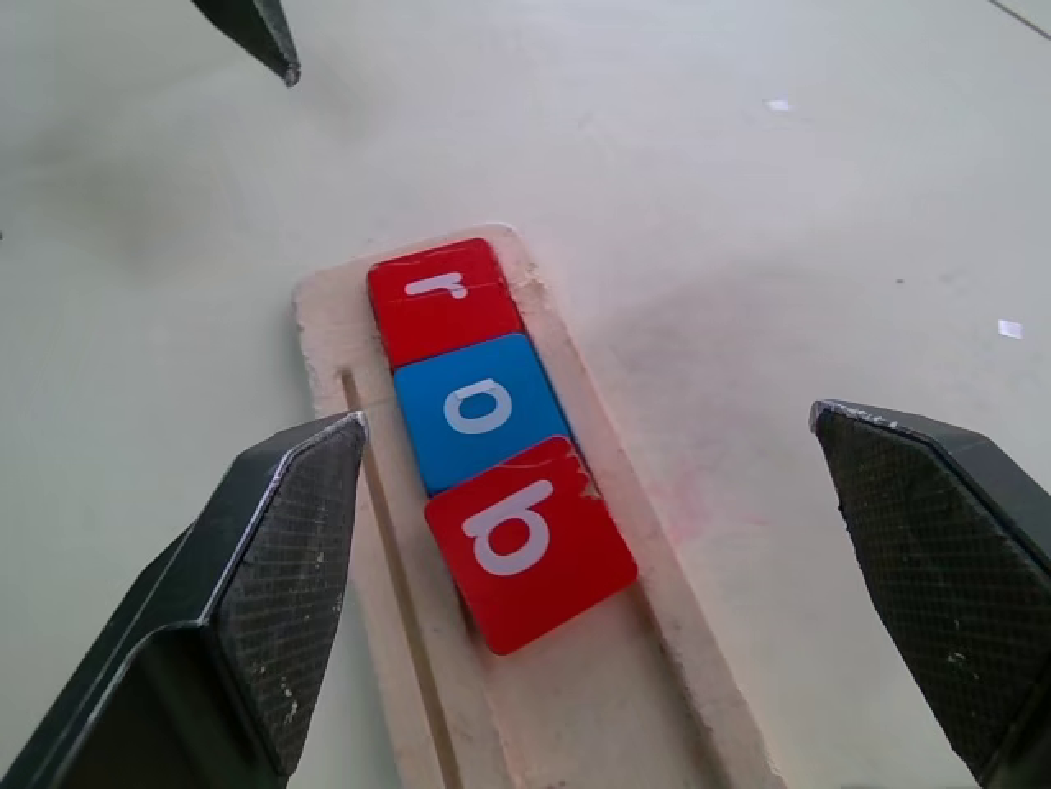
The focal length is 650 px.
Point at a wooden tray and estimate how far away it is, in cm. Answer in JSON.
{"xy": [544, 692], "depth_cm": 11.6}
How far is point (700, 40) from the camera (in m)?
0.22
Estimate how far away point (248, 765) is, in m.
0.06
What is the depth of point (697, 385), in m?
0.15
